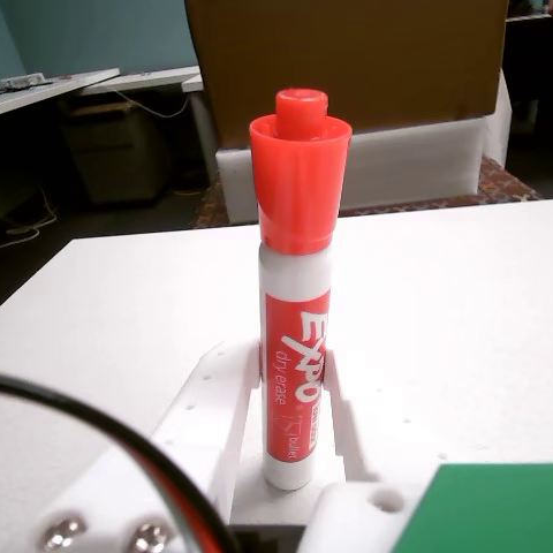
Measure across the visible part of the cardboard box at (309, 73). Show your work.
Actual size ≈ 39.1 cm
Edges: (203, 73), (498, 73)
Apparent size = 498 - 203 = 295 px
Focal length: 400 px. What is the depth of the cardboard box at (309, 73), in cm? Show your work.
Depth = focal length · actual size / apparent size = 400 · 39.1 / 295 = 53.0 cm
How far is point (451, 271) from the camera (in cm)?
21.9
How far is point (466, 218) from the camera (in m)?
0.262
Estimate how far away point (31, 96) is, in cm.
172.4
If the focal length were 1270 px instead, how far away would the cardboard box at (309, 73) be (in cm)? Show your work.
Depth = focal length · actual size / apparent size = 1270 · 39.1 / 295 = 168.3 cm
